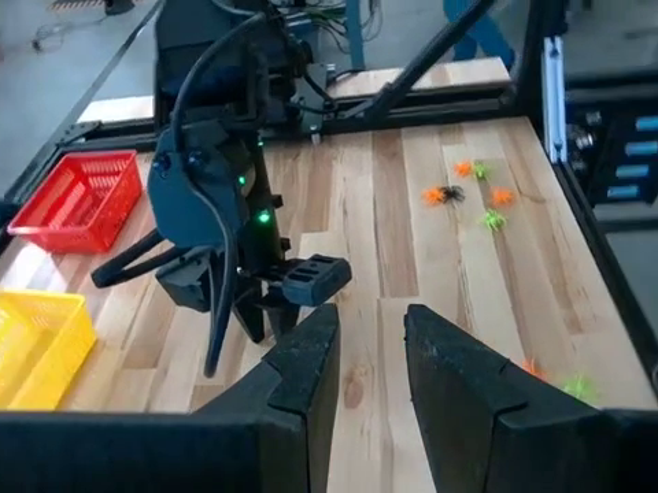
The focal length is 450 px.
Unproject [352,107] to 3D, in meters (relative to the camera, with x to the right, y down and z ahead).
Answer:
(0.037, -0.213, 0.680)

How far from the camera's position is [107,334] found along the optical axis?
48.3cm

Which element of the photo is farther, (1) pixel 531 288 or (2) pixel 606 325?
(1) pixel 531 288

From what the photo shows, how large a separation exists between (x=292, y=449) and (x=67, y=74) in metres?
3.815

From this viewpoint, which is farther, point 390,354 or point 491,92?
point 491,92

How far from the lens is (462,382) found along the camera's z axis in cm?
7.1

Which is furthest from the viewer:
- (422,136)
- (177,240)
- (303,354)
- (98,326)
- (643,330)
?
(422,136)

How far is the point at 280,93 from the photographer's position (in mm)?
629

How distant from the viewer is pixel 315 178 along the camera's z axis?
612 mm

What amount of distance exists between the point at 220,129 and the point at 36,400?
11.95 inches

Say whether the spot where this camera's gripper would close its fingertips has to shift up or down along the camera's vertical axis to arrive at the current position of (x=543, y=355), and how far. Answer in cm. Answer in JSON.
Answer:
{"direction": "down", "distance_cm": 7.8}

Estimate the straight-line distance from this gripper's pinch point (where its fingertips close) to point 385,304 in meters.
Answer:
0.354

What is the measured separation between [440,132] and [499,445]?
632 mm

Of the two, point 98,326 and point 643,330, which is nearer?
point 643,330

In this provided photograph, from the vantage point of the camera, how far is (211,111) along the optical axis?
0.327 meters

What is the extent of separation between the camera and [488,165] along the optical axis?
1.904 ft

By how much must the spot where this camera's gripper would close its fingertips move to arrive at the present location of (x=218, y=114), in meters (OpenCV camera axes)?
(-0.092, -0.117, 0.217)

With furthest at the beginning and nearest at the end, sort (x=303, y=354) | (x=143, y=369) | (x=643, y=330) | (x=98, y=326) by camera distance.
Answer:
1. (x=98, y=326)
2. (x=143, y=369)
3. (x=643, y=330)
4. (x=303, y=354)

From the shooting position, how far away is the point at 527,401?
0.202ft

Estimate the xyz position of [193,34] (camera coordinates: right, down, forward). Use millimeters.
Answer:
(-97, -152, 321)

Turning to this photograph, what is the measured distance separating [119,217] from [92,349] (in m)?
0.195

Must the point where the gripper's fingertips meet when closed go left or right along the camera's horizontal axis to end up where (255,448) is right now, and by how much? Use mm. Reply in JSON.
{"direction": "left", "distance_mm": 18}

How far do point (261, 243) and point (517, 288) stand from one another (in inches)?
10.32

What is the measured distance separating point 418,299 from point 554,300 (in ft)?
0.432

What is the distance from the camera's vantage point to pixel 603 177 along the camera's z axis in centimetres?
69.6

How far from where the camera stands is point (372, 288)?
0.474 meters

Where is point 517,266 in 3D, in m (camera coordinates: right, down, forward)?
(0.200, 0.021, 0.466)
